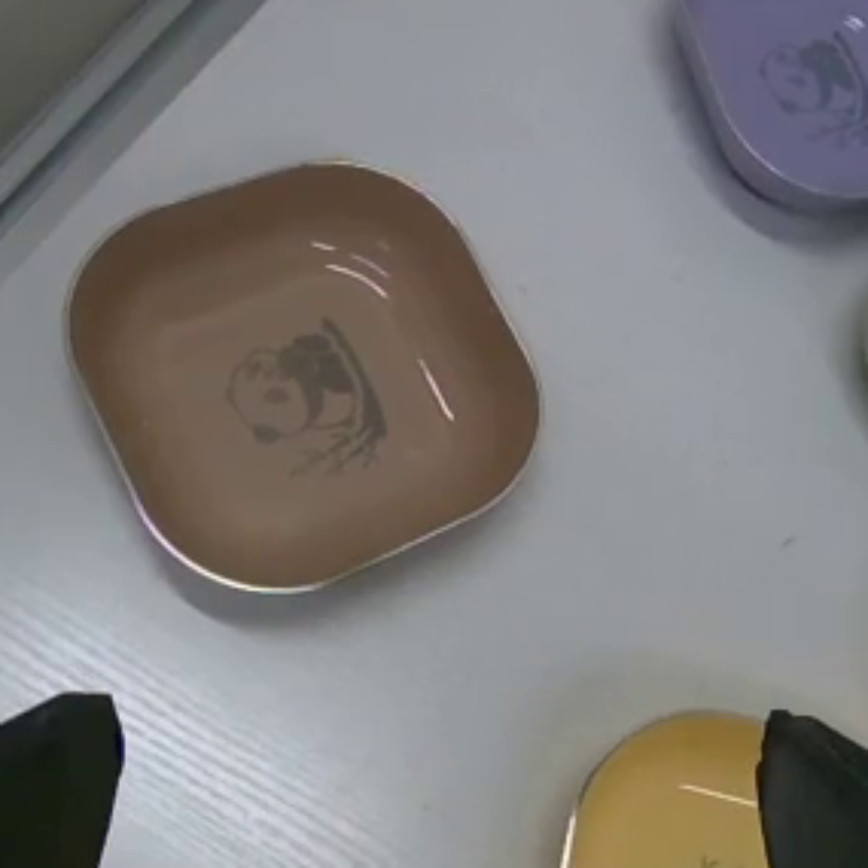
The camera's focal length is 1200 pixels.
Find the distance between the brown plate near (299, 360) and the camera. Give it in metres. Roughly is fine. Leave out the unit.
0.43
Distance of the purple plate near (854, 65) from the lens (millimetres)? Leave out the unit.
527
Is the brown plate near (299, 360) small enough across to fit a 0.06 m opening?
No.
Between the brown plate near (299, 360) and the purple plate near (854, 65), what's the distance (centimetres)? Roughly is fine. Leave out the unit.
29
